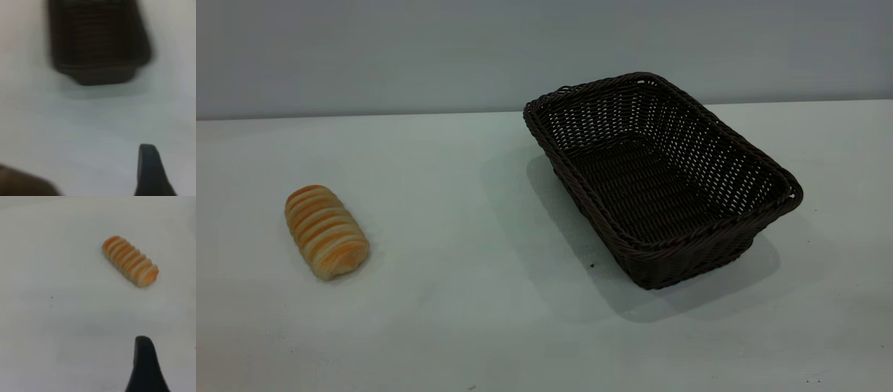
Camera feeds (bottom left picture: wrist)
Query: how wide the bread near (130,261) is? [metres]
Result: about 0.062 metres
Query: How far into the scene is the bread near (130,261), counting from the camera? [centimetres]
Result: about 53.2 centimetres
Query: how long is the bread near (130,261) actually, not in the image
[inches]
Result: about 5.6 inches
